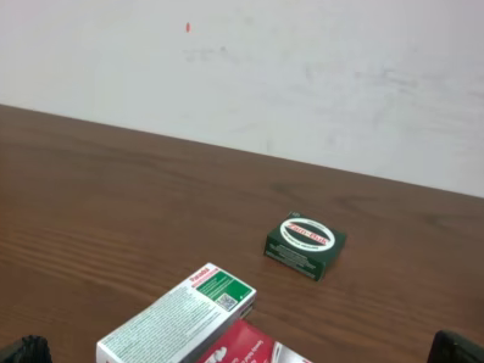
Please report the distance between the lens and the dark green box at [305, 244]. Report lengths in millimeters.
385 millimeters
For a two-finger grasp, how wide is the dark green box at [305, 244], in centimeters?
6.5 centimeters
